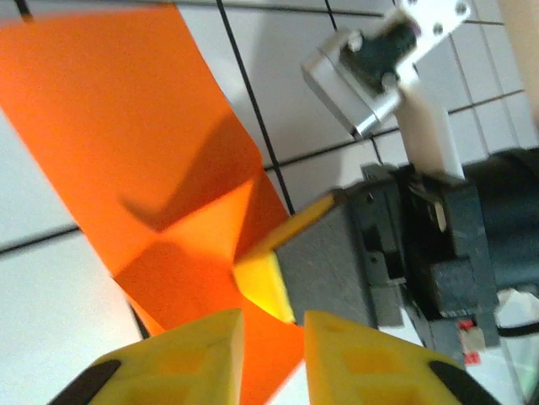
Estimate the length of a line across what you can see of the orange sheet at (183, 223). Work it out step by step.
True span ≈ 20.2 cm
Opposite edges: (65, 18), (277, 385)
Apparent span = √((277 - 65)² + (385 - 18)²) = 424 px
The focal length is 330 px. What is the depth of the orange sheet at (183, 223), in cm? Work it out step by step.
Distance from the camera = focal length × true span / apparent span = 330 × 20.2 / 424 = 15.7 cm
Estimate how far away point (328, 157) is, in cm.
22.6
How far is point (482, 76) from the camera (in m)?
0.407
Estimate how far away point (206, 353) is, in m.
0.068
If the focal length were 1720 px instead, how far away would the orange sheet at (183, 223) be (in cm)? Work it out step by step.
Distance from the camera = focal length × true span / apparent span = 1720 × 20.2 / 424 = 81.9 cm
